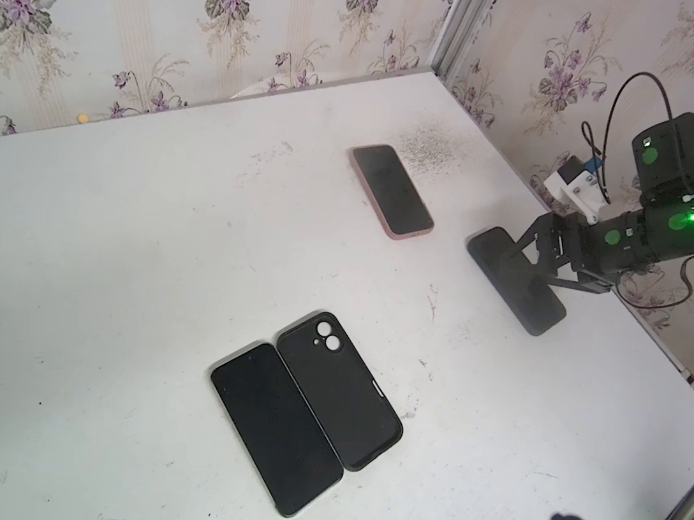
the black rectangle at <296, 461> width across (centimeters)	7
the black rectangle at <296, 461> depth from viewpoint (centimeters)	40
